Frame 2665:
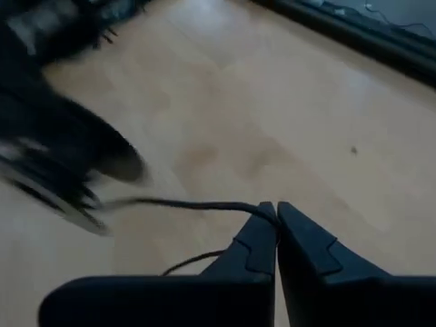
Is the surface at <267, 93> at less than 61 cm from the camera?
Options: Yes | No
Yes
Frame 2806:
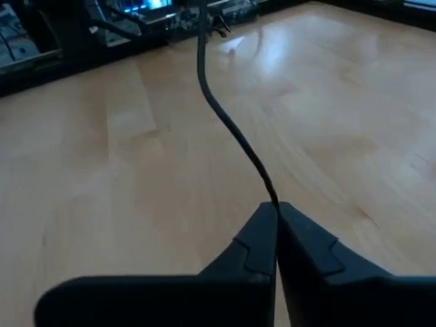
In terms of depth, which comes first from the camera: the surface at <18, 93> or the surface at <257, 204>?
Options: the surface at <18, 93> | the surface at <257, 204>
the surface at <257, 204>
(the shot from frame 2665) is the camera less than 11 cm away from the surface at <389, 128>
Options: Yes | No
No
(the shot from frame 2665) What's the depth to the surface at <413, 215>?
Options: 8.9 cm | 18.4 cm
18.4 cm
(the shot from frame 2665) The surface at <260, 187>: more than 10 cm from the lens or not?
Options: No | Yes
Yes
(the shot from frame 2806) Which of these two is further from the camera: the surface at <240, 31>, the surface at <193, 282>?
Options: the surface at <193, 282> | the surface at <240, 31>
the surface at <240, 31>
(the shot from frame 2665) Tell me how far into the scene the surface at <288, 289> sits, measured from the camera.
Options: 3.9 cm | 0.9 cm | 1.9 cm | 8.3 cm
8.3 cm
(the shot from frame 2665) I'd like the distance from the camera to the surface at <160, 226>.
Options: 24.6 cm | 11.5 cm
24.6 cm
